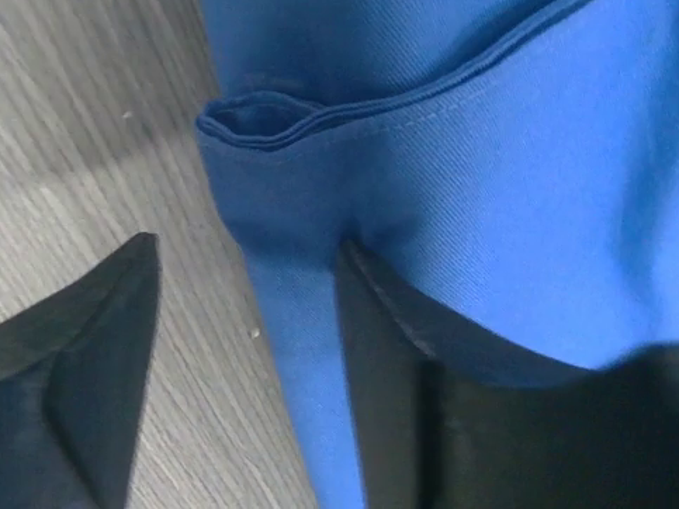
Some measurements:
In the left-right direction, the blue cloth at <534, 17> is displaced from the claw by 55 mm to the right.
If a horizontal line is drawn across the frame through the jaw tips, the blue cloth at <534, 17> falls above it.
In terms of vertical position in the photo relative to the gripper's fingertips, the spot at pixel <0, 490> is further down.
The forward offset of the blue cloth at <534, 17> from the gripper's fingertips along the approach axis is 14 mm.
